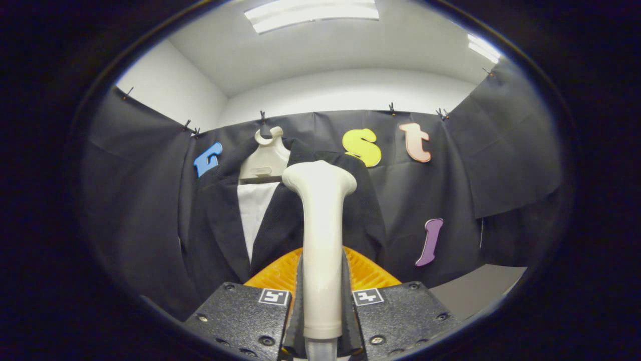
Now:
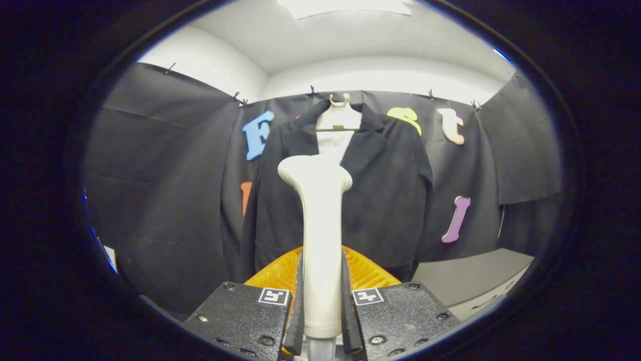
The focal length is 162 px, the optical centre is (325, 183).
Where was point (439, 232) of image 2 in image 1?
[412, 258]
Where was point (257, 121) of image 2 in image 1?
[206, 154]
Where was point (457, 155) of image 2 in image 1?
[423, 175]
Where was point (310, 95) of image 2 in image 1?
[260, 122]
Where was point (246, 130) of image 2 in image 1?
[196, 165]
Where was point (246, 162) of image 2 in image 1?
hidden
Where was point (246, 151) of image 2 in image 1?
hidden
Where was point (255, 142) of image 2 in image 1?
hidden
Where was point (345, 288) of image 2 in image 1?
on the gripper
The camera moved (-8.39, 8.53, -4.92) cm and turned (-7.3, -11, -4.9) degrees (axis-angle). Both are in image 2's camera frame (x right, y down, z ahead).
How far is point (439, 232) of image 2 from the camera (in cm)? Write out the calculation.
Same point in image 1: (412, 258)
Lens distortion: too large to triangulate
Depth ≈ 53.2 cm
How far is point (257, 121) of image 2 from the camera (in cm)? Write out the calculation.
Same point in image 1: (206, 154)
Lens distortion: too large to triangulate
Depth ≈ 79.6 cm
